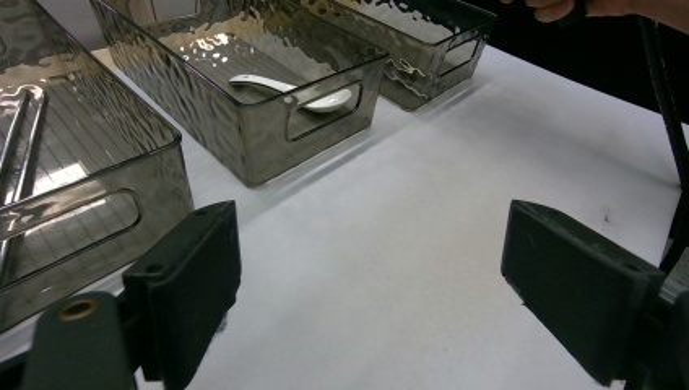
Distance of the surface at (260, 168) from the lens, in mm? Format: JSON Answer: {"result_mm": 270}
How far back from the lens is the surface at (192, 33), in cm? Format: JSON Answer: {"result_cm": 42.3}
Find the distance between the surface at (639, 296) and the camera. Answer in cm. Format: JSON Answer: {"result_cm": 6.1}
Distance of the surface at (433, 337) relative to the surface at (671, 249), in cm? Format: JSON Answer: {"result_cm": 24.6}
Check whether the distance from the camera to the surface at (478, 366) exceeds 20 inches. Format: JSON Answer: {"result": false}
